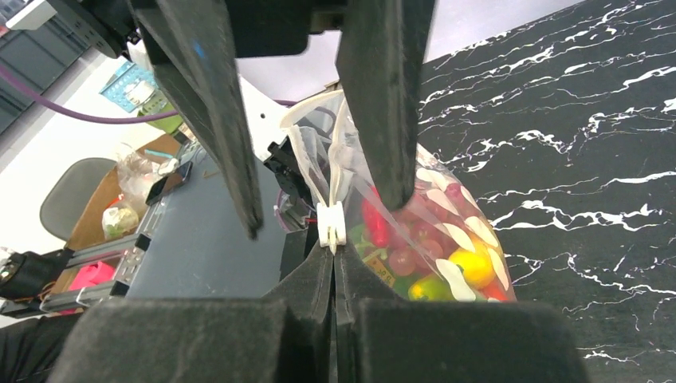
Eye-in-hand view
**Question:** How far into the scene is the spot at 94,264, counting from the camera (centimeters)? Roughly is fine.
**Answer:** About 79 cm

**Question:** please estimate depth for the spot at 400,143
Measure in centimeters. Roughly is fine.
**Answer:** About 10 cm

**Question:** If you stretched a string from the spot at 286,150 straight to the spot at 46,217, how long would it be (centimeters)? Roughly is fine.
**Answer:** About 116 cm

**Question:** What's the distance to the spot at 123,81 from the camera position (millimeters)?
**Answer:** About 874 mm

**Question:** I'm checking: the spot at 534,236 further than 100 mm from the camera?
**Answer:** Yes

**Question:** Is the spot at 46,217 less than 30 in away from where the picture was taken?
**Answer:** No

